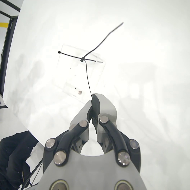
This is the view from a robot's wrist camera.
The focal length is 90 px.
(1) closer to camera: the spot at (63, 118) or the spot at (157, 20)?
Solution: the spot at (157, 20)
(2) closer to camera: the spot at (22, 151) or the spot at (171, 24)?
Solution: the spot at (171, 24)
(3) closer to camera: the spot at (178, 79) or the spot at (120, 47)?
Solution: the spot at (178, 79)
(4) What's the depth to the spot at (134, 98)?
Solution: 18 cm
